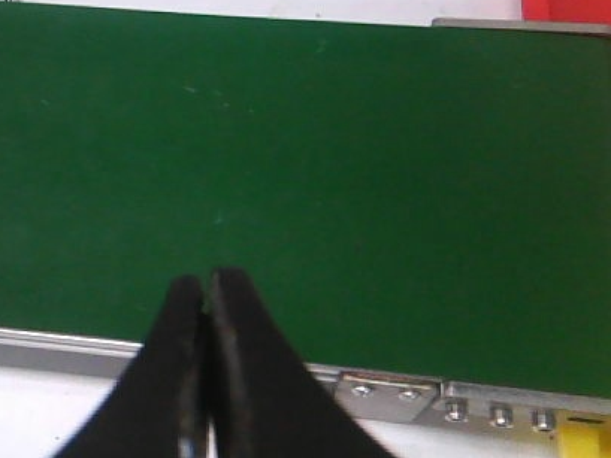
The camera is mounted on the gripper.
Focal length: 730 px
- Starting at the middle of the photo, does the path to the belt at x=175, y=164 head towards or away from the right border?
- away from
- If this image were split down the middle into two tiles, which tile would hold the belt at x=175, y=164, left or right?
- left
